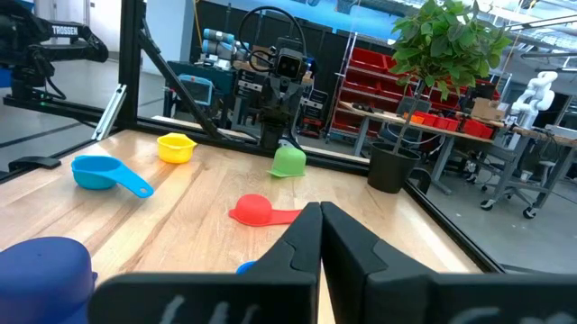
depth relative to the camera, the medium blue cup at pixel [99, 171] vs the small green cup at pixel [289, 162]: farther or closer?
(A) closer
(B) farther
(A)
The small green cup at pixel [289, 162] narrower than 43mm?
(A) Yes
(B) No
(B)
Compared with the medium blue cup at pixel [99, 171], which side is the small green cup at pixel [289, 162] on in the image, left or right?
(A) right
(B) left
(A)
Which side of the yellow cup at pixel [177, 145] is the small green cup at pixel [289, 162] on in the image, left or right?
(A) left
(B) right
(B)
